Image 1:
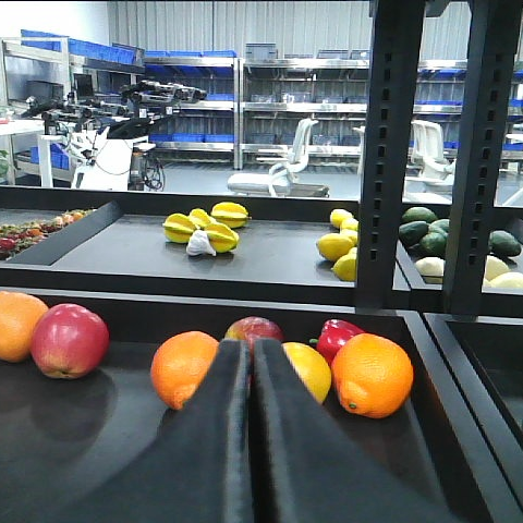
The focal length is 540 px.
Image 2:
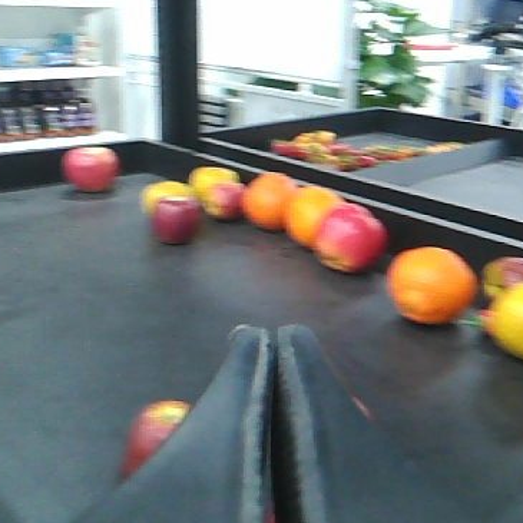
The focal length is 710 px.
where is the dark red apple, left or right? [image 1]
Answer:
left
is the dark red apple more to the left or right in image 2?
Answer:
right
